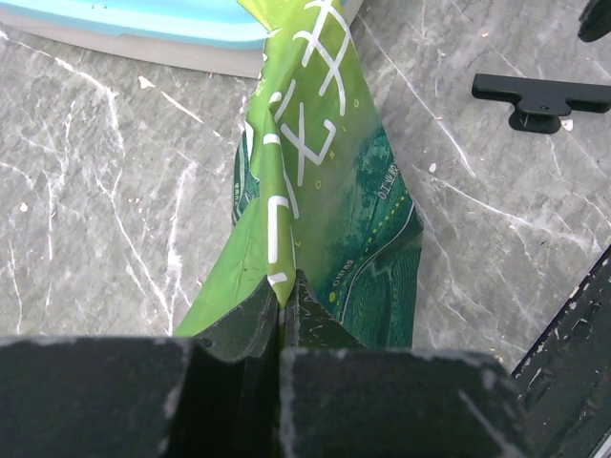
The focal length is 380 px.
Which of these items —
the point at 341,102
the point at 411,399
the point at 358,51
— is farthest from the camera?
the point at 358,51

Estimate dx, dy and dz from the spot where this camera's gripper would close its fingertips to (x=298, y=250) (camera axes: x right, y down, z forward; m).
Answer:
(0.003, -0.010, 0.003)

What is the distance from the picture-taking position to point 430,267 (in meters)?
0.286

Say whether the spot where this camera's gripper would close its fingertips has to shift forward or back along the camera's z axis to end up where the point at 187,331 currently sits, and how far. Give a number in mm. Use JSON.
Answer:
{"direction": "forward", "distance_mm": 21}

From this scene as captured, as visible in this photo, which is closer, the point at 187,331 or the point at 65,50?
the point at 187,331

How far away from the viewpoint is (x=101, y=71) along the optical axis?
39.4 cm

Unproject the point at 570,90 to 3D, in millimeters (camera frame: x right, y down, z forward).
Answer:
(204, -108, 283)

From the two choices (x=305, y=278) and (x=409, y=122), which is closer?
(x=305, y=278)

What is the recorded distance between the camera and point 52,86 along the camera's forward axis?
1.325ft

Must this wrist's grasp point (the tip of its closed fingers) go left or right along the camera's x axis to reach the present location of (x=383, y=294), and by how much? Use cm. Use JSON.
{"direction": "right", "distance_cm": 4.8}

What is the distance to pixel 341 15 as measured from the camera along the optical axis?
0.489ft

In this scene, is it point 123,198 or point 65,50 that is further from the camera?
point 65,50

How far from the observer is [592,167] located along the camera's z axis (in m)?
0.277

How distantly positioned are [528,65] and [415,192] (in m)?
0.141

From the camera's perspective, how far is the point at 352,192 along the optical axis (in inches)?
6.77

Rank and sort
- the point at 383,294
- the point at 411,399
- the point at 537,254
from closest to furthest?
1. the point at 411,399
2. the point at 383,294
3. the point at 537,254

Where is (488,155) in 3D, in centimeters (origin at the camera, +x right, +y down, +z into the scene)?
(14.6, -6.1, 29.5)

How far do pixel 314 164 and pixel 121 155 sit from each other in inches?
11.21

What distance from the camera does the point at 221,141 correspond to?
34.6cm

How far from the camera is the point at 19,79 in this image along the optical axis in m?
0.416

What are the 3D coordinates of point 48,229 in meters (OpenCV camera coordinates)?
(-0.253, -0.002, 0.365)

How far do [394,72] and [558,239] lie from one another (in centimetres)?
18.8

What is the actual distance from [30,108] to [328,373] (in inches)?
19.70

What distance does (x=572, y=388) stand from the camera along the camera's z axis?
250 mm

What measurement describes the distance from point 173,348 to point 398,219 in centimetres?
16.8

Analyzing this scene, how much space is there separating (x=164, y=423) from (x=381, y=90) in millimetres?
335

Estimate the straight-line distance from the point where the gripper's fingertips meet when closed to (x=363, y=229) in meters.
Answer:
0.046
